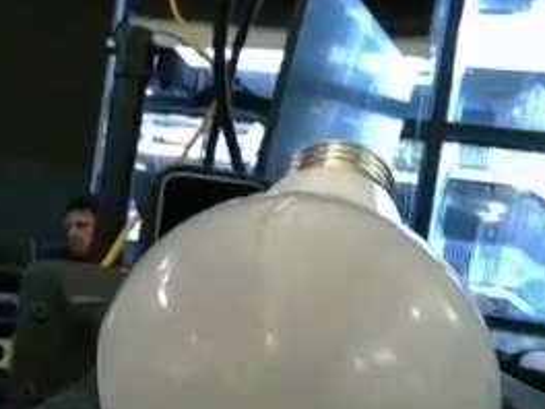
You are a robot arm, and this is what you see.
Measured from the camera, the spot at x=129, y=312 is 8.7 cm away.
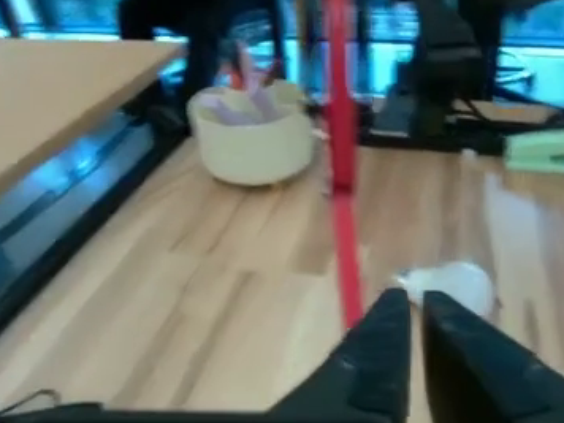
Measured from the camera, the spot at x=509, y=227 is 56.5 cm away.
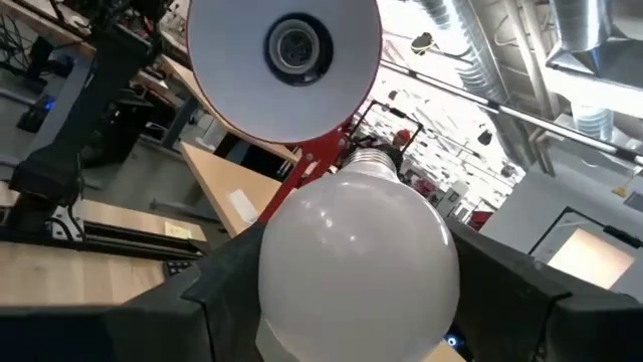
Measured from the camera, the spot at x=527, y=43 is 278.9 cm away.
